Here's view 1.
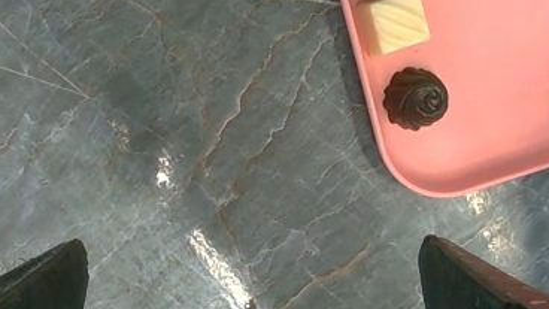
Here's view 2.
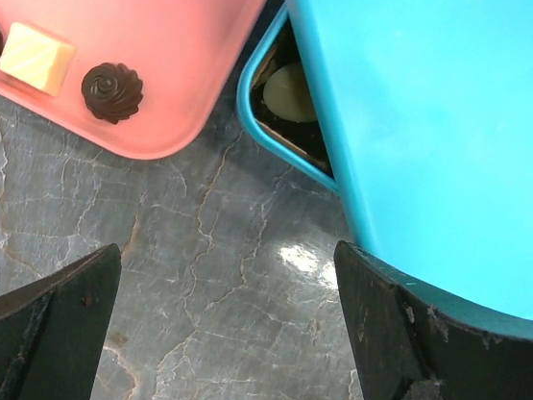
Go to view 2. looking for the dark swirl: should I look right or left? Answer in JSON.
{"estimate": "left"}

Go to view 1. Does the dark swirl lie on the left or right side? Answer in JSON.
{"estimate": "right"}

